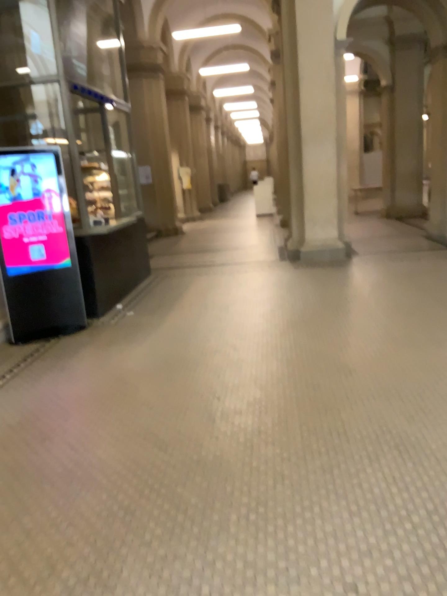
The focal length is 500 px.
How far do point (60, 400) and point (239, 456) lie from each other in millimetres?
1505

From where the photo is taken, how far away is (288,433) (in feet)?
9.16

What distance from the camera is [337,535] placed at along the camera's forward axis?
1.99 meters

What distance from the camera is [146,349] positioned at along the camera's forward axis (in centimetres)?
436

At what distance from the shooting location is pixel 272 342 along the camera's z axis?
14.0 ft

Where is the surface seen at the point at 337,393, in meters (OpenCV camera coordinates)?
(0.73, 0.63, 3.22)

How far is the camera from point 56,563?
1963 mm

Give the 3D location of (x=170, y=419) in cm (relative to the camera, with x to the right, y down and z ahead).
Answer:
(-34, 76, 308)

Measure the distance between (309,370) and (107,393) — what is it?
1.46m

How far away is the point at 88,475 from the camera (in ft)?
8.36

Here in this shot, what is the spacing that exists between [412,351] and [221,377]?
1495 millimetres

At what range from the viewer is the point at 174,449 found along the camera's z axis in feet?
8.96

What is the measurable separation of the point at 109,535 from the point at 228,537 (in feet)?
1.66

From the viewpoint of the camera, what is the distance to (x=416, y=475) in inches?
91.7

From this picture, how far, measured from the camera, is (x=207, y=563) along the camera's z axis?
1.90 meters

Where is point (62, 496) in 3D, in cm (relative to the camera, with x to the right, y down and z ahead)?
(-78, 96, 239)

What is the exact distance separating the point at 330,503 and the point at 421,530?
14.8 inches
